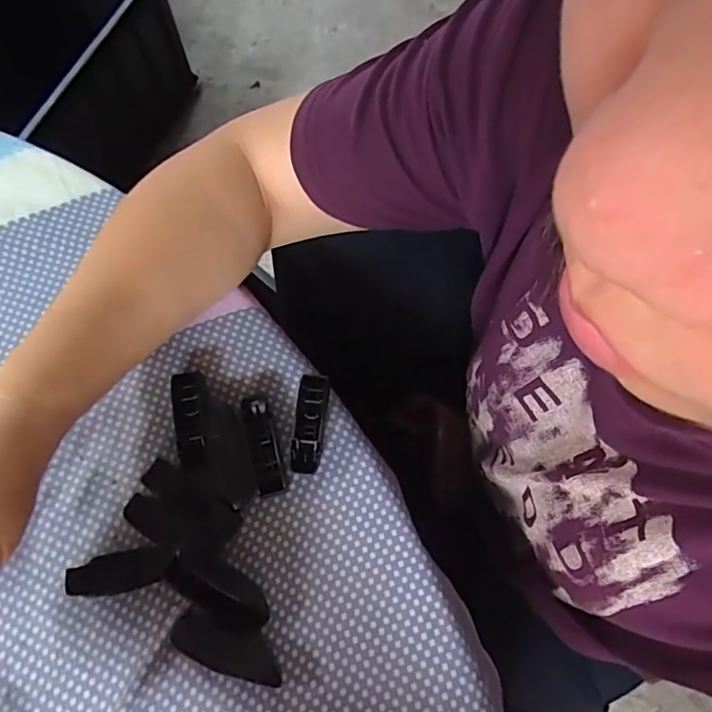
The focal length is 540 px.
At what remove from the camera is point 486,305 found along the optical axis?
363 millimetres

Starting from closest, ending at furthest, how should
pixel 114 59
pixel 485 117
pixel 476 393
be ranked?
1. pixel 485 117
2. pixel 476 393
3. pixel 114 59

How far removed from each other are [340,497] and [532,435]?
117 millimetres

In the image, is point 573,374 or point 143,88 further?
point 143,88

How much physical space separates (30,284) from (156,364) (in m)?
0.102

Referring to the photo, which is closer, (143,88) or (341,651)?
(341,651)

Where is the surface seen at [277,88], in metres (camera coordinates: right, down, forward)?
(-0.224, -0.759, 1.554)

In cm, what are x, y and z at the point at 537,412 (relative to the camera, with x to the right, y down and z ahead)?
(10.3, 3.2, 30.8)

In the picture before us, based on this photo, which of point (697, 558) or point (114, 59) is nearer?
point (697, 558)

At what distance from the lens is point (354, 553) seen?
0.285m

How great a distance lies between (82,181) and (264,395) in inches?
7.98

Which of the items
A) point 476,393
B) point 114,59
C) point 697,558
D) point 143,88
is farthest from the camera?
point 143,88

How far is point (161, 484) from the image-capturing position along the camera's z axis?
0.945 feet

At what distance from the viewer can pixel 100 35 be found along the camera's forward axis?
1118 mm

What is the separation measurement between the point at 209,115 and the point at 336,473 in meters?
1.410

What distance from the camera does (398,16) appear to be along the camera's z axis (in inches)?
61.78

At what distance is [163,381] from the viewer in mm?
320

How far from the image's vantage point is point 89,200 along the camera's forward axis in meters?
0.369

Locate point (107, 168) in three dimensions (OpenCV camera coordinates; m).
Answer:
(-0.590, -0.444, 1.298)

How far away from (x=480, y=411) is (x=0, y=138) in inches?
15.35

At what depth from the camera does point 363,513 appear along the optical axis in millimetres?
292

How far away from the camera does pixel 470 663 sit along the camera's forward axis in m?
0.268

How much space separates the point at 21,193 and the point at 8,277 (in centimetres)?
6.5
